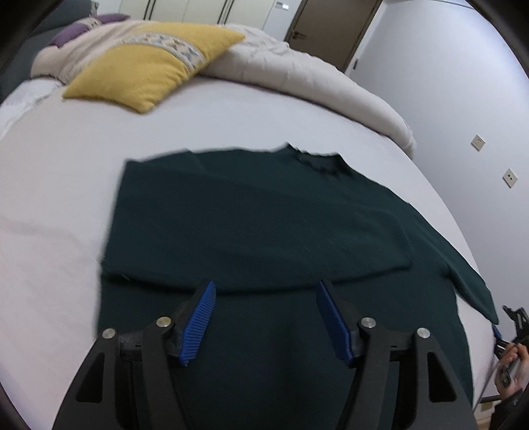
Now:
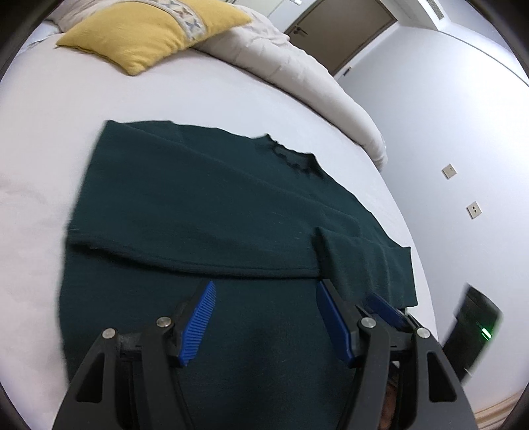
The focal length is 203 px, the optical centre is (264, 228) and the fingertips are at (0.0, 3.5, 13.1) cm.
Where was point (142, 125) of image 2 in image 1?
[160, 158]
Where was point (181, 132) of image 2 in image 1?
[199, 158]
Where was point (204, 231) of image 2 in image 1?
[230, 250]
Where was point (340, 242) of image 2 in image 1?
[376, 240]
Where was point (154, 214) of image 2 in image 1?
[179, 240]
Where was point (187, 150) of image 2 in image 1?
[205, 176]
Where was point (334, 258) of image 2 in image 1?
[370, 257]
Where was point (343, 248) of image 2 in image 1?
[380, 245]
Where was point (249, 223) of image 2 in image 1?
[277, 236]
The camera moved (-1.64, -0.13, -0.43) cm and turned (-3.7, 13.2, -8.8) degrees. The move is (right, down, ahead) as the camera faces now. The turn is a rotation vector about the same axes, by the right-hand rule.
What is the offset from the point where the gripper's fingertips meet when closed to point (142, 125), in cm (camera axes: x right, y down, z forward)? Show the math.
Same point in image 1: (160, 158)
Lens distortion: too large to triangulate
Depth ≈ 17.4 cm
Right of the camera ≈ -13.6 cm
Down from the camera ≈ -11.5 cm
From the fingertips = (right, down, depth) - fingertips = (-13.6, -11.5, 17.4) - (0.0, 3.5, 13.1) = (-13.6, -15.0, 4.3) cm
Would the fingertips close on that exact spot? no
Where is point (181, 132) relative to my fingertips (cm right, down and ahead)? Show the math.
Same point in image 1: (199, 158)
Lens distortion: too large to triangulate
Depth ≈ 20.2 cm
Right of the camera ≈ -9.7 cm
Down from the camera ≈ -11.2 cm
From the fingertips = (right, down, depth) - fingertips = (-9.7, -11.2, 20.2) - (0.0, 3.5, 13.1) = (-9.7, -14.7, 7.1) cm
Would the fingertips close on that exact spot? no
